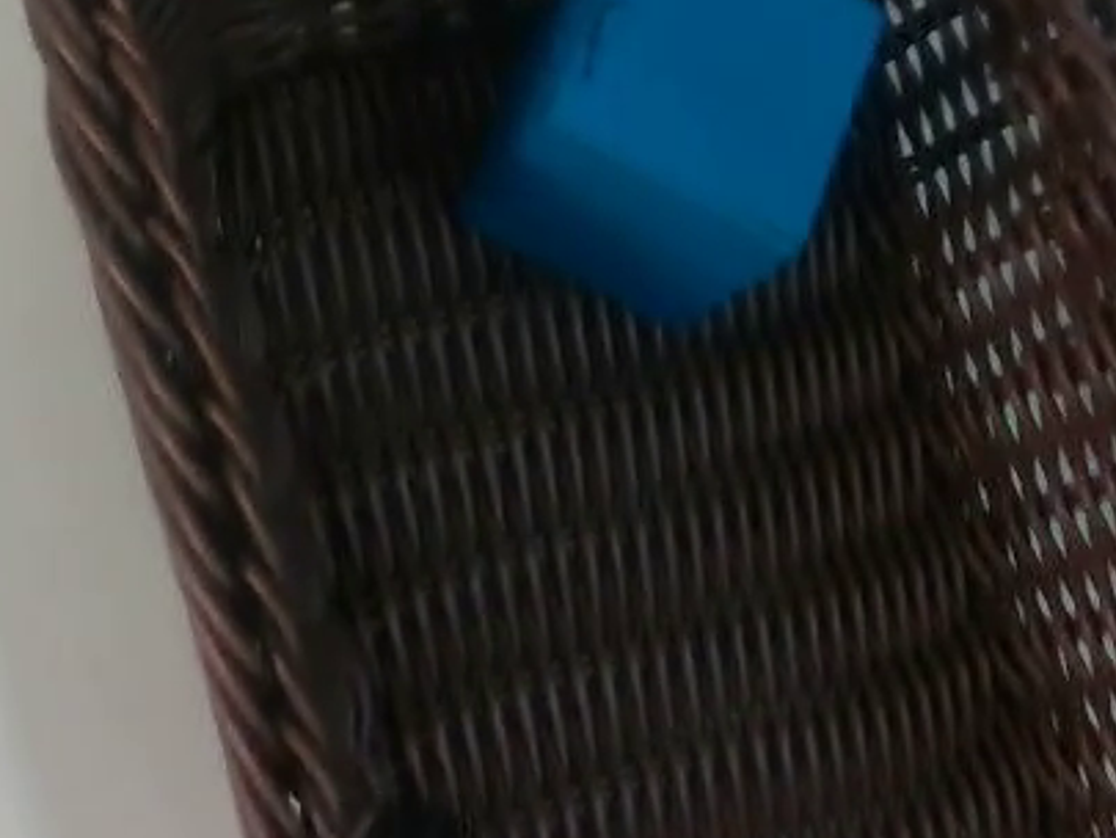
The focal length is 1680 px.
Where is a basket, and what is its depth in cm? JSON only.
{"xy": [844, 649], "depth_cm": 33.4}
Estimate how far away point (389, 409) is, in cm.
31.3
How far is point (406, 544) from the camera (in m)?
0.310
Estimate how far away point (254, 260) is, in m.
0.309
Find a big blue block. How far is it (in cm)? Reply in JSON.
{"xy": [673, 128], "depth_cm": 27.4}
